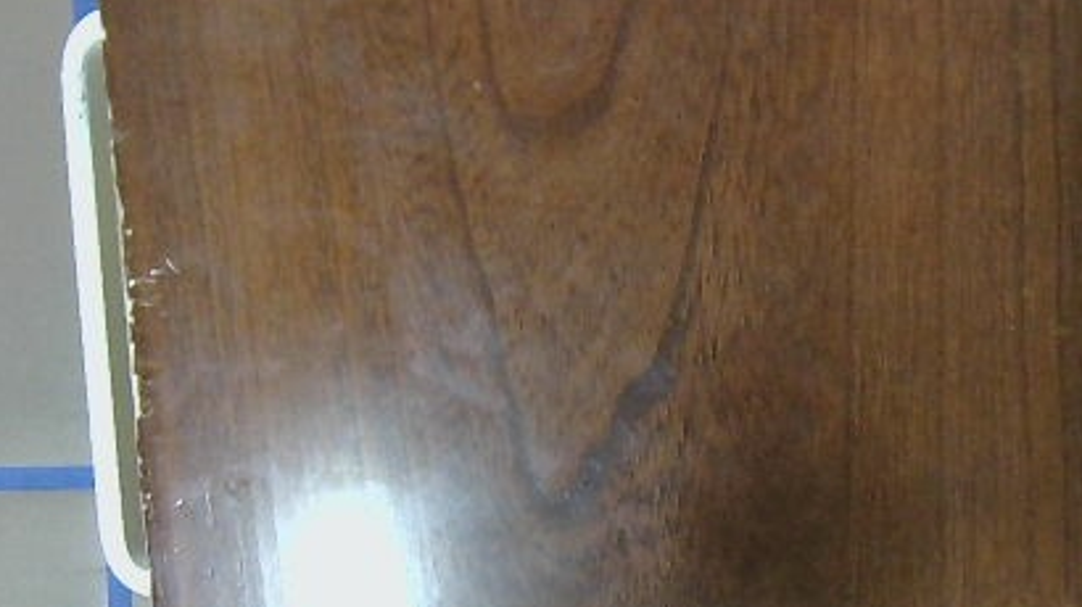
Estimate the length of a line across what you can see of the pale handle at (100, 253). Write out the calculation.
True size ≈ 16.1 cm
Endpoints: (80, 21), (130, 588)
Size in pixels = √((130 - 80)² + (588 - 21)²) = 569 px
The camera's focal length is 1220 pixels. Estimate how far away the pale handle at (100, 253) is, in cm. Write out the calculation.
Distance from the camera = focal length × true size / size in pixels = 1220 × 16.1 / 569 = 34.5 cm
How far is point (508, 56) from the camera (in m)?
0.288
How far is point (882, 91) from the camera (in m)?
0.289
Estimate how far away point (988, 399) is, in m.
0.295
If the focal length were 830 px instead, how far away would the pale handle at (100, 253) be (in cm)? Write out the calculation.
Distance from the camera = focal length × true size / size in pixels = 830 × 16.1 / 569 = 23.5 cm
